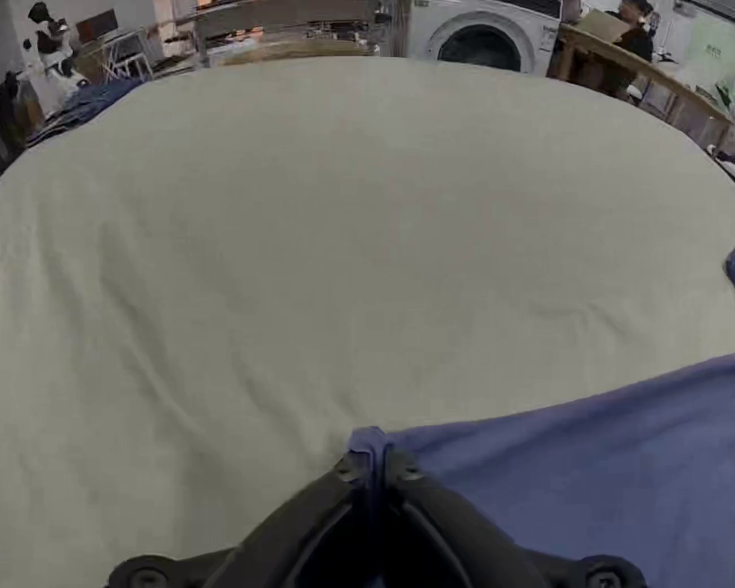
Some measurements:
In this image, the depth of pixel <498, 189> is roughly 26 centimeters.
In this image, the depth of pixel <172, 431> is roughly 13 centimeters.
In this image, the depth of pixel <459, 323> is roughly 17 centimeters.
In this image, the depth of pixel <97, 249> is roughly 20 centimeters.
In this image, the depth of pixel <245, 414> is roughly 14 centimeters.
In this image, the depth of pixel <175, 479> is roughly 12 centimeters.
